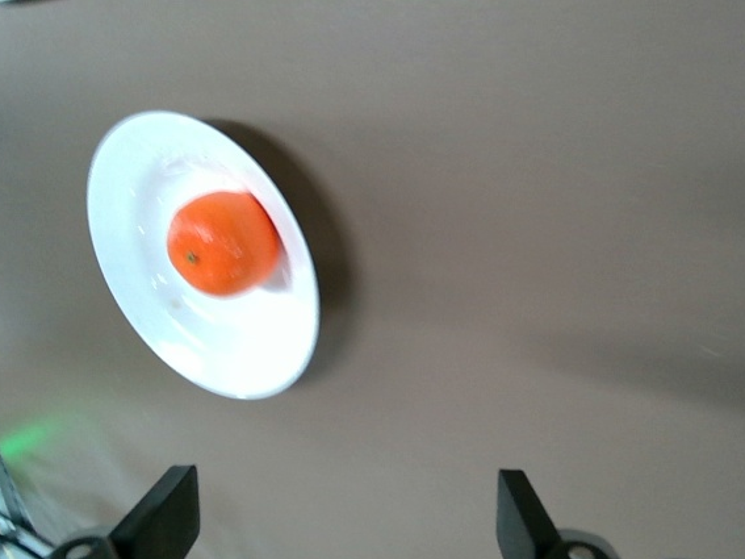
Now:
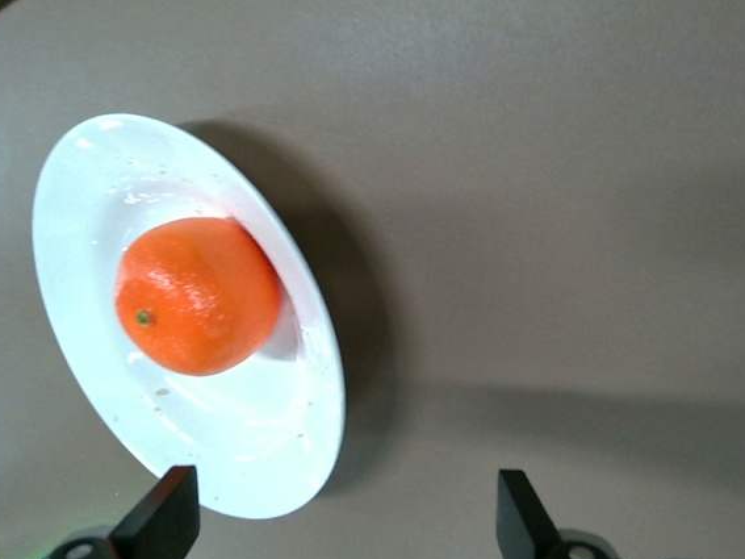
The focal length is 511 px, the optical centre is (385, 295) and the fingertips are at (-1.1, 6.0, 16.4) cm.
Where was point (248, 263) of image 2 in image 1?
[261, 226]
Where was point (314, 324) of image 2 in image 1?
[301, 270]
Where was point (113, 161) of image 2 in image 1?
[158, 143]
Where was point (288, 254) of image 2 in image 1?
[291, 226]
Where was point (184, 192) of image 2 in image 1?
[212, 168]
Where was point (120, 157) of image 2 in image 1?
[163, 141]
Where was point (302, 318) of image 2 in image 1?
[293, 265]
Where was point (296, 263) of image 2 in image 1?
[296, 233]
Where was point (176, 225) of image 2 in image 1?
[215, 197]
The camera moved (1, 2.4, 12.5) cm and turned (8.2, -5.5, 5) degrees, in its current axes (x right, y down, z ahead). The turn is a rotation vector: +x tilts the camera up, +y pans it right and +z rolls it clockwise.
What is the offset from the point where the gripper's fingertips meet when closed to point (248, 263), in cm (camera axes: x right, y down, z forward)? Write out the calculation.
Match in image 1: (261, 226)
Lens distortion: small
With the camera's turn undone = (261, 226) rotated by (-8.2, 5.5, -5) degrees = (310, 309)
Disparity in x = 310 - 248 = 62 px
Pixels from centre = 310 - 385 = -75 px
Depth = (focal length * move right - pixels from centre * move ahead) / disparity = (511 * 1 - (-75) * 12.5) / 62 = (511 - (-937.5)) / 62 = 1448.5 / 62 = 23.4 cm
Right of the camera = (x - centre x) * depth / focal length = (248 - 385) * 23.4 / 511 = -6.3 cm
Down from the camera = (y - centre y) * depth / focal length = (263 - 295) * 23.4 / 511 = -1.5 cm
Offset = (right, down, depth) - fingertips = (-6.3, -1.5, 23.4) - (-1.1, 6.0, 16.4) = (-5.2, -7.5, 7.0) cm
Is that point where the fingertips would close? no
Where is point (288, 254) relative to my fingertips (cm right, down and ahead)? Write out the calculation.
Match in image 1: (291, 226)
Lens distortion: small
With the camera's turn undone = (291, 226) rotated by (-8.2, 5.5, -5) degrees = (339, 306)
Disparity in y = 306 - 254 = 52 px
Pixels from centre = 306 - 295 = 11 px
Depth = (focal length * move down - pixels from centre * move ahead) / disparity = (511 * 2.4 - 11 * 12.5) / 52 = (1226.4 - 137.5) / 52 = 1088.9 / 52 = 20.9 cm
Right of the camera = (x - centre x) * depth / focal length = (288 - 385) * 20.9 / 511 = -4.0 cm
Down from the camera = (y - centre y) * depth / focal length = (254 - 295) * 20.9 / 511 = -1.7 cm
Offset = (right, down, depth) - fingertips = (-4.0, -1.7, 20.9) - (-1.1, 6.0, 16.4) = (-2.9, -7.7, 4.5) cm
Is that point where the fingertips would close? no
